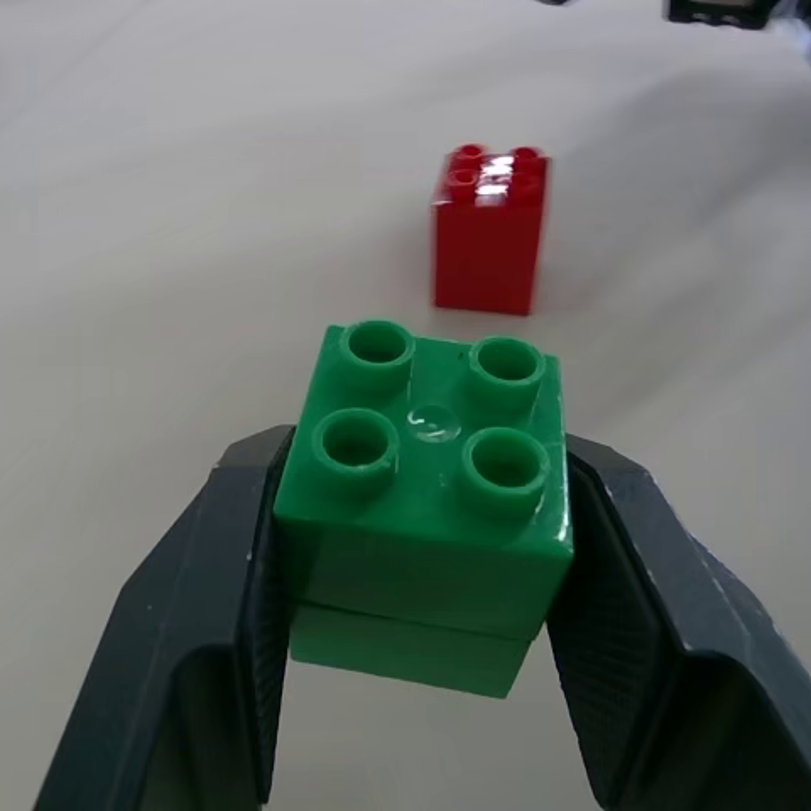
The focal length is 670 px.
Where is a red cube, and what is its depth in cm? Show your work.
Pixel: (489, 203)
Edges: (479, 309), (493, 154)
Size in pixels = √((493 - 479)² + (309 - 154)²) = 156 px
Real size ≈ 4.9 cm
Distance = focal length · real size / size in pixels = 670 · 4.9 / 156 = 21.0 cm
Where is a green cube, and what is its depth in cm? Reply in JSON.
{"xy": [421, 511], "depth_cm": 7.3}
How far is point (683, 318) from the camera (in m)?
0.202
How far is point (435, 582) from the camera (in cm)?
7.6
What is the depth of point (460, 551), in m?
0.071
